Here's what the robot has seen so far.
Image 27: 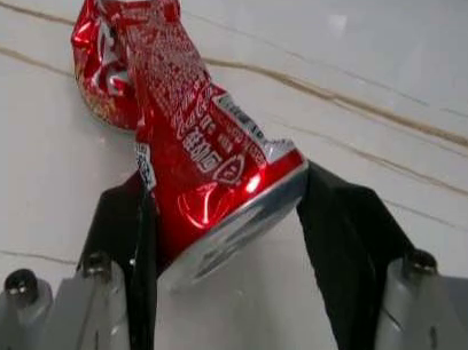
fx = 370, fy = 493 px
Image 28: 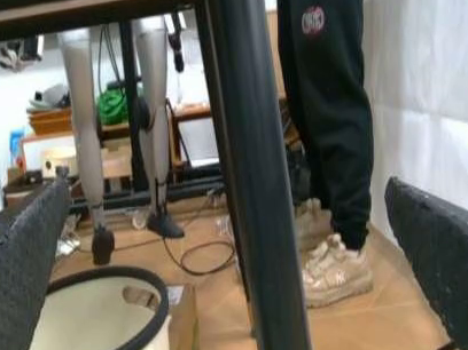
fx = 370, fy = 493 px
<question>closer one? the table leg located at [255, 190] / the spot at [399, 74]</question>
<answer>table leg located at [255, 190]</answer>
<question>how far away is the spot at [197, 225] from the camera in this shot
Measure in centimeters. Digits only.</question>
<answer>191.0</answer>
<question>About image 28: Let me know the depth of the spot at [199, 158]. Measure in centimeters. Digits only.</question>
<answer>239.2</answer>
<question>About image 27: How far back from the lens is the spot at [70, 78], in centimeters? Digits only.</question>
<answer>17.7</answer>
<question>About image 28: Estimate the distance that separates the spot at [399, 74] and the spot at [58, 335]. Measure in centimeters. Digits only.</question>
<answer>123.3</answer>
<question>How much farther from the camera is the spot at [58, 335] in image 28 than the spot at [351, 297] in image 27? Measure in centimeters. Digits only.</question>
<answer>40.9</answer>
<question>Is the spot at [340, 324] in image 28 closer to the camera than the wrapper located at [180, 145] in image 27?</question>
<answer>no</answer>
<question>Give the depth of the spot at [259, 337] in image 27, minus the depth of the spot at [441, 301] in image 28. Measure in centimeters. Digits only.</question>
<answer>2.5</answer>
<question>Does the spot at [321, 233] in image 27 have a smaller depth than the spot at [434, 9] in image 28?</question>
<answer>yes</answer>
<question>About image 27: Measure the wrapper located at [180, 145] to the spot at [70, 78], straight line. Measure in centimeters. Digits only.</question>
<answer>9.2</answer>
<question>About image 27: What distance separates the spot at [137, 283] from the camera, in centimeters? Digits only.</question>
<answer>8.7</answer>
